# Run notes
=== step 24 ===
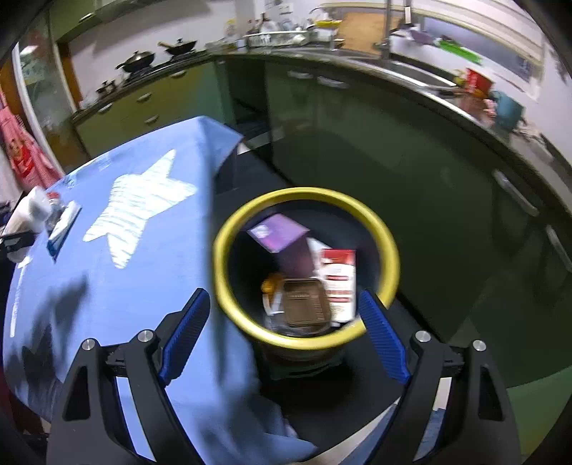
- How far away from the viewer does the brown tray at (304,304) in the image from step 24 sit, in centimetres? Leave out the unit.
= 29.8
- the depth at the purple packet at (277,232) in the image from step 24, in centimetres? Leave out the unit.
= 31.0
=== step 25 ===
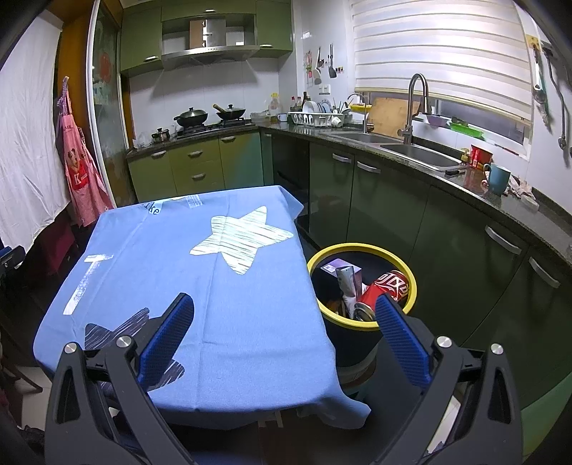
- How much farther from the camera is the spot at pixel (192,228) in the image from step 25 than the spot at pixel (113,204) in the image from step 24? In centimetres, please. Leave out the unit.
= 22.0
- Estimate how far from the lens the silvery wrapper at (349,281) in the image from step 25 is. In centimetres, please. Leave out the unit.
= 40.0
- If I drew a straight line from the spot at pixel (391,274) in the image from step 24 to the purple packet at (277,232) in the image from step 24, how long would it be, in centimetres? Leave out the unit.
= 16.3
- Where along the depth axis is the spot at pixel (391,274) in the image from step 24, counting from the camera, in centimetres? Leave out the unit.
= 24.2
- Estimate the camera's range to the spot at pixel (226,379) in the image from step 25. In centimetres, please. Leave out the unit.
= 21.7
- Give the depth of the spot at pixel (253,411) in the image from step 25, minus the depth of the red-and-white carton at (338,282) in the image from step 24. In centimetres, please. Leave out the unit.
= -13.5
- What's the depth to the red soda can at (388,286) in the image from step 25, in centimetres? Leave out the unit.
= 38.0
